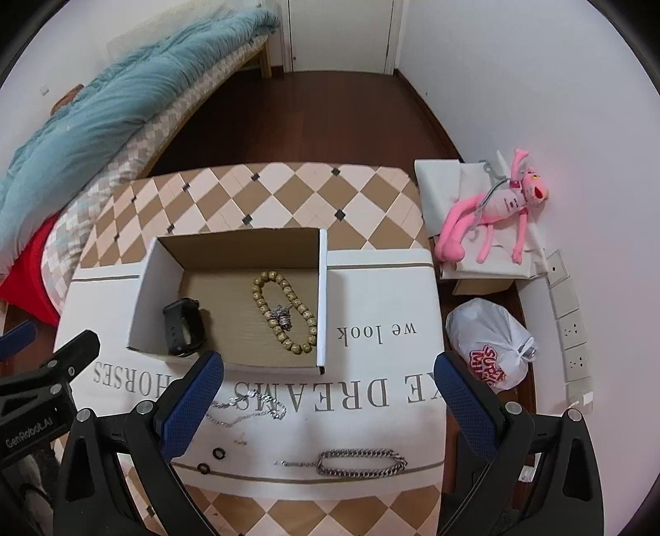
From the viewpoint of this photo, the pink plush toy at (495, 210) is 59 centimetres away.
The distance from the spot at (137, 340) to the white plastic bag at (491, 346) is 68 centimetres.
Measured from the camera, the black smooth-strapped watch at (184, 328) is 19 centimetres away.
The range from the camera to the spot at (248, 332) is 25 centimetres.
The camera sees the white cloth at (371, 412) at a depth of 22 centimetres.
The spot at (216, 285) has a depth from the camera of 27 centimetres.
Of the pair the spot at (301, 403) and the white plastic bag at (491, 346), the one farther out is the white plastic bag at (491, 346).
From the camera's viewpoint, the closer of the spot at (439, 131) and the spot at (348, 384) is the spot at (348, 384).
